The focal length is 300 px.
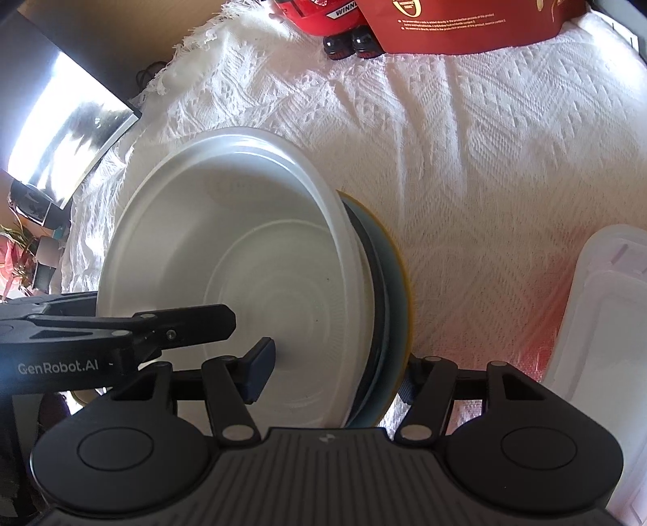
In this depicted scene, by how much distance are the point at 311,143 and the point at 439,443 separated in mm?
265

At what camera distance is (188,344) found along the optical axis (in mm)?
122

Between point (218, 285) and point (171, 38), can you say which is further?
point (171, 38)

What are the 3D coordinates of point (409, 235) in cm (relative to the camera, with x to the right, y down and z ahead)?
(5.3, -2.5, 19.1)

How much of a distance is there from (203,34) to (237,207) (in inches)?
15.22

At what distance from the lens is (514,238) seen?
155mm

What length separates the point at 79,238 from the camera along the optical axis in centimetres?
56.7

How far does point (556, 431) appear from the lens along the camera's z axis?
0.151 feet

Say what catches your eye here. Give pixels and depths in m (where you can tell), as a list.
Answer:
- white bowl [242,251]: 0.159 m
- clear plastic box [607,343]

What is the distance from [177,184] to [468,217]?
0.544 ft

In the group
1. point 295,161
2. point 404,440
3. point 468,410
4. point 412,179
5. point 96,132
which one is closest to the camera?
point 404,440

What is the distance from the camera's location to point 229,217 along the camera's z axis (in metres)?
0.146

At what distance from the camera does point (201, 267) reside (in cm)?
15.5

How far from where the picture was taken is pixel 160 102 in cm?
39.5

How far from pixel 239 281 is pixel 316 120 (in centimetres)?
19.2

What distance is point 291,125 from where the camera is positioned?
0.286 meters

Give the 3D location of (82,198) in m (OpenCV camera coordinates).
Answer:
(-0.656, -0.201, 0.592)

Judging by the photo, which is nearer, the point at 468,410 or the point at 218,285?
the point at 468,410
